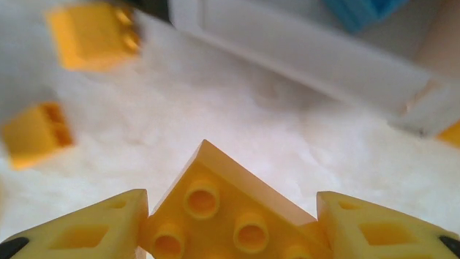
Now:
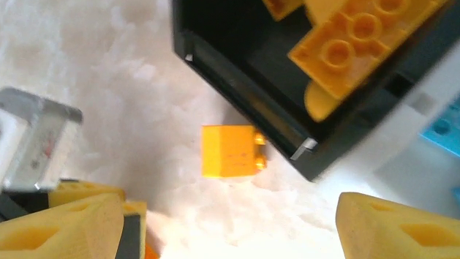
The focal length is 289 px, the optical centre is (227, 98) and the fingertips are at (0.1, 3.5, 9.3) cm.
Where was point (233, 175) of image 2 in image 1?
[96, 56]
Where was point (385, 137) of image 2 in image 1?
out of view
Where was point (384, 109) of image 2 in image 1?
out of view
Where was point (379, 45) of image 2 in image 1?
out of view
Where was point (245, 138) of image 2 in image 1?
[103, 15]
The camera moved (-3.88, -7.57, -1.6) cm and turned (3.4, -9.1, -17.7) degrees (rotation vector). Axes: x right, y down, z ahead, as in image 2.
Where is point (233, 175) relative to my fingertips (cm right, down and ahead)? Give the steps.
Same point in image 1: (96, 56)
Lens distortion: small
With the camera's turn undone = (96, 56) rotated by (-3.4, 9.1, 17.7) degrees = (163, 46)
Parallax in y = 46 - 175 = -129 px
Pixels from centre = 46 - 98 = -52 px
Depth = (focal length * move down - pixels from centre * move ahead) / parallax = (289 * (-7.57) - (-52) * (-1.6)) / (-129) = (-2187.73 - 83.2) / (-129) = -2270.93 / (-129) = 17.6 cm
Right of the camera = (x - centre x) * depth / focal length = (233 - 227) * 17.6 / 289 = 0.4 cm
Down from the camera = (y - centre y) * depth / focal length = (175 - 98) * 17.6 / 289 = 4.7 cm
From the fingertips = (right, down, depth) - fingertips = (0.4, 4.7, 17.6) - (0.1, 3.5, 9.3) = (0.3, 1.2, 8.3) cm
Between the fingers? no
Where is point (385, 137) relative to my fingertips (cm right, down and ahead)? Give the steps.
Same point in image 1: out of view, so can't triangulate
Depth by eye ≈ 10.4 cm
Right of the camera = (x - centre x) * depth / focal length = (385 - 227) * 10.4 / 289 = 5.7 cm
Down from the camera = (y - centre y) * depth / focal length = (137 - 98) * 10.4 / 289 = 1.4 cm
From the fingertips = (right, down, depth) - fingertips = (5.7, 1.4, 10.4) - (0.1, 3.5, 9.3) = (5.6, -2.1, 1.1) cm
Between the fingers? no
